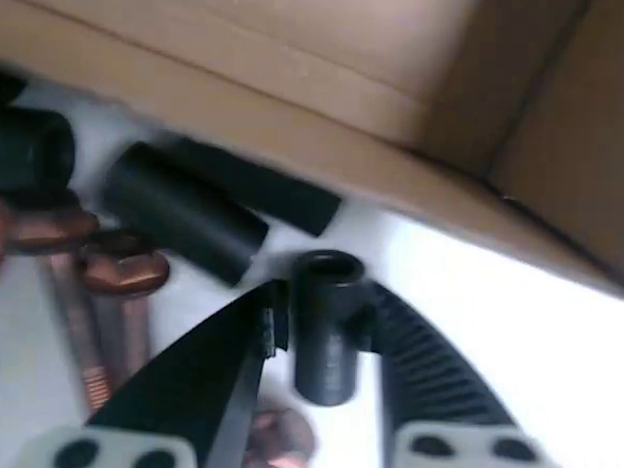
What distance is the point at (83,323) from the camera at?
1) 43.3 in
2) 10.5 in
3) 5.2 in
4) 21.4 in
3) 5.2 in
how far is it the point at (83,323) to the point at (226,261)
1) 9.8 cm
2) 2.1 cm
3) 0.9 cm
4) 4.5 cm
4) 4.5 cm
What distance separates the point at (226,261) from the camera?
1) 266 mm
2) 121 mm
2) 121 mm
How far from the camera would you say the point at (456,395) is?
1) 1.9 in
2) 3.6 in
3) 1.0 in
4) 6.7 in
2) 3.6 in
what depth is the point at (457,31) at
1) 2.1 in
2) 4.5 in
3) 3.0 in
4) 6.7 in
2) 4.5 in
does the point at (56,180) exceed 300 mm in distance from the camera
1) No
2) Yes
1) No
